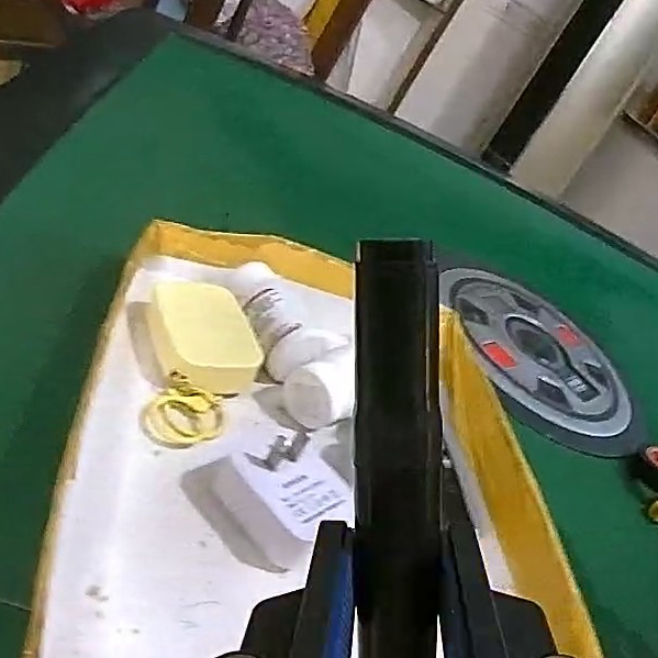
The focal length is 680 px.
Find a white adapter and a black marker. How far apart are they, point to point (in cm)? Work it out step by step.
White adapter: pixel (256, 499), depth ~ 24.1 cm
Black marker: pixel (398, 377), depth ~ 11.3 cm
Difference in the image plane ~ 6.9 cm
Depth difference = 24.1 - 11.3 = 12.8 cm
Total distance = sqrt(difference in the image plane**2 + depth difference**2) = sqrt(6.9**2 + 12.8**2) = 14.5 cm
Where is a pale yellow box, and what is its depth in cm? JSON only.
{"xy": [200, 336], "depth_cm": 29.2}
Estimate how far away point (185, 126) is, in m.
0.509
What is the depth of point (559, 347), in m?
0.547
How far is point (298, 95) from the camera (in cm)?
71.9
